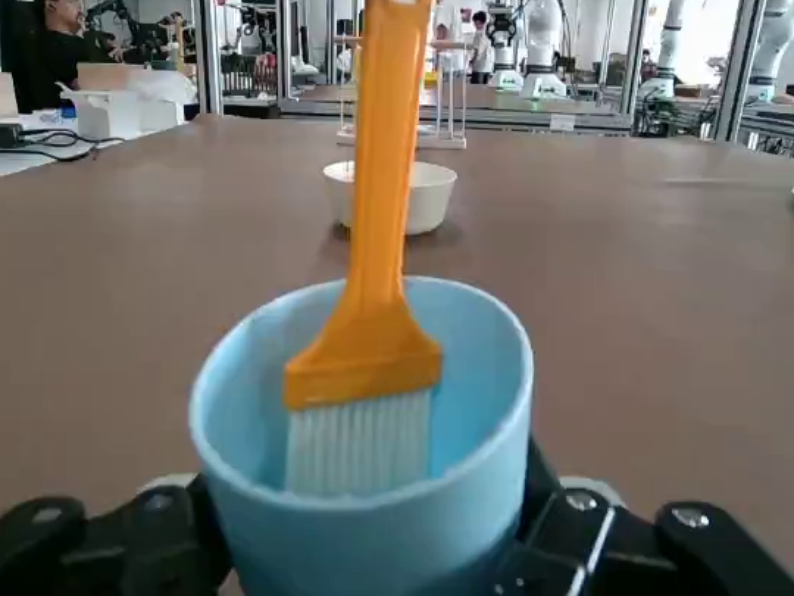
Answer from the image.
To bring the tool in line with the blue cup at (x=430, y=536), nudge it right.
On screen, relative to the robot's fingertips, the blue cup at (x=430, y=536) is lower.
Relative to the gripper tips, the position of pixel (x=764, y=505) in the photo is lower.
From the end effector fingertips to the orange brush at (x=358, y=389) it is 0.043 m.
